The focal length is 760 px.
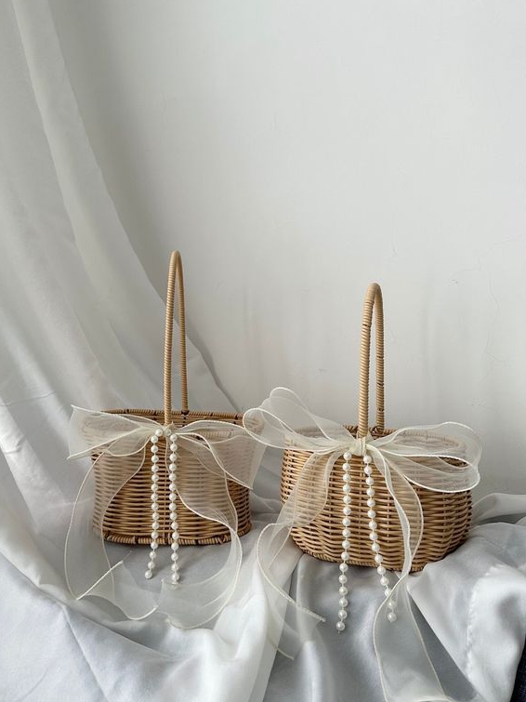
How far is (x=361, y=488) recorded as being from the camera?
107cm

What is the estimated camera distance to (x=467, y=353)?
4.34 feet

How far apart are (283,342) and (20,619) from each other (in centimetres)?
72

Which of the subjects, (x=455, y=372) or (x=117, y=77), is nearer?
(x=455, y=372)

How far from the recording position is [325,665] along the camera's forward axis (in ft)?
3.17

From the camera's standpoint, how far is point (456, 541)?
1.12m

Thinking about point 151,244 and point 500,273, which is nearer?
point 500,273

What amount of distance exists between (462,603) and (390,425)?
452 millimetres

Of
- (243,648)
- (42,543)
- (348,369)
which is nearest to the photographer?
(243,648)

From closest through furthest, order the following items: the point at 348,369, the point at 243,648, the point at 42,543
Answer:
the point at 243,648 → the point at 42,543 → the point at 348,369

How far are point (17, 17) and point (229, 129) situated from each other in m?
0.47

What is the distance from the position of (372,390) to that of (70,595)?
0.64m

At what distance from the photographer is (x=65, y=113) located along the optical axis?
152cm

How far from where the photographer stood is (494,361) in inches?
51.2

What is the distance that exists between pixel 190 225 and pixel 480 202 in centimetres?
61

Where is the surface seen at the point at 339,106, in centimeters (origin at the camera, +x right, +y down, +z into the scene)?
(14, -44, 137)

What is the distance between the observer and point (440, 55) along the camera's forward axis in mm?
1256

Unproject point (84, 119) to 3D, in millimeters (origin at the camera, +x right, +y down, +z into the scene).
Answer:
(-396, -513, 1656)

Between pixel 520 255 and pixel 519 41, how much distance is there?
33 cm

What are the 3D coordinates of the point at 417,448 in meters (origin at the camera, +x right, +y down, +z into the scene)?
(0.21, 0.13, 1.04)

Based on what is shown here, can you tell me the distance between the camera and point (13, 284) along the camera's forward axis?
4.22 feet

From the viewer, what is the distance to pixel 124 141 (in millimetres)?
1628

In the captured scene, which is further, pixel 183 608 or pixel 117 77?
pixel 117 77
